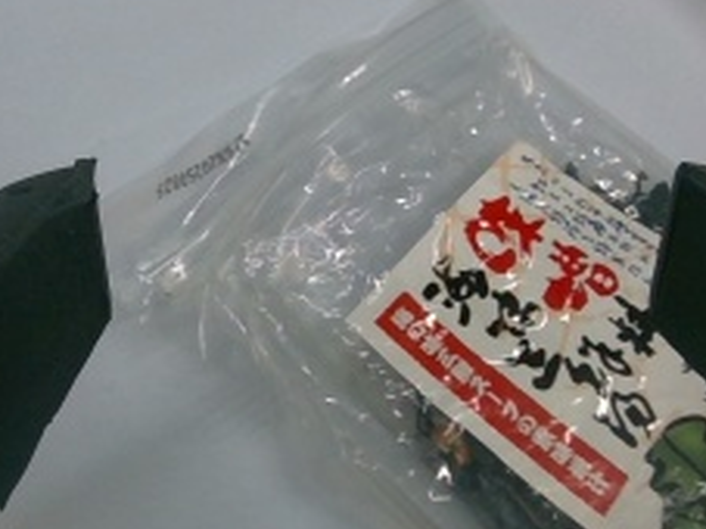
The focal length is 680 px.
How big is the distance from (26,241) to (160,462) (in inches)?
4.84

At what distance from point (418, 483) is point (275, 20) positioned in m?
0.179

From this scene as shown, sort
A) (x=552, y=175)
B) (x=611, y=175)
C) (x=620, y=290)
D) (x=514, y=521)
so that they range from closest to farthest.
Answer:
1. (x=514, y=521)
2. (x=620, y=290)
3. (x=552, y=175)
4. (x=611, y=175)

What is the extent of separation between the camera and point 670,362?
0.203 m

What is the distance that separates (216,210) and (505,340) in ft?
0.328

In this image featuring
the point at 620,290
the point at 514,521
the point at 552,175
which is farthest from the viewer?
the point at 552,175

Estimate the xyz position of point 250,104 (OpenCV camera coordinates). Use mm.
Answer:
(-37, -58, 242)

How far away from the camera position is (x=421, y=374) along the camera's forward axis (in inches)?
7.65

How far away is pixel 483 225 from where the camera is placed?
0.217 metres

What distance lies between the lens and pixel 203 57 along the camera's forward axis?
0.246m

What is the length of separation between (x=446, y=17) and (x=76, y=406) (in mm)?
209

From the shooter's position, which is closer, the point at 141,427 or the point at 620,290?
the point at 141,427

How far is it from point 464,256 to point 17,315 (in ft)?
0.505

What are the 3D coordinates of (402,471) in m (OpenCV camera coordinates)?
(0.014, 0.059, 0.198)

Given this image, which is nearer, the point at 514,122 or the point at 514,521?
the point at 514,521

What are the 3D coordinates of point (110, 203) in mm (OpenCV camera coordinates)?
(-78, -20, 213)

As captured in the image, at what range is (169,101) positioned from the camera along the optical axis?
0.771 ft

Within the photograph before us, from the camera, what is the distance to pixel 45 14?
0.786ft

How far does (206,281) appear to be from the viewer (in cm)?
20.9

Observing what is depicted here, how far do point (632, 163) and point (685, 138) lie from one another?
0.116 ft

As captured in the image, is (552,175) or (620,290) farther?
(552,175)

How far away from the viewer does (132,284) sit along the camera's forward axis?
20.3 cm

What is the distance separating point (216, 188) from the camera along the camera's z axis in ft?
0.736
